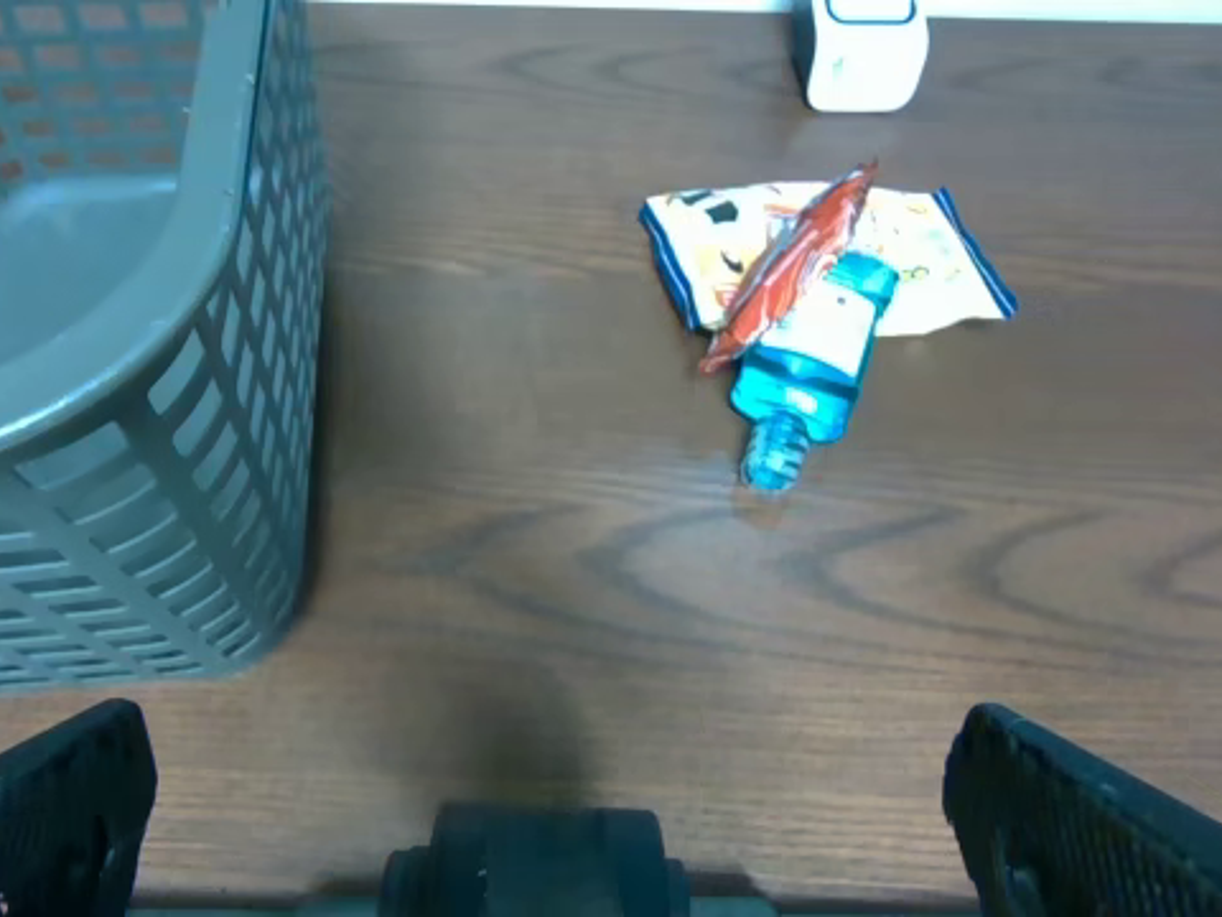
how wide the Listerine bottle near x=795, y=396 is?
about 6.7 centimeters
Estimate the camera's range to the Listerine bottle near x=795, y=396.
about 47.3 centimeters
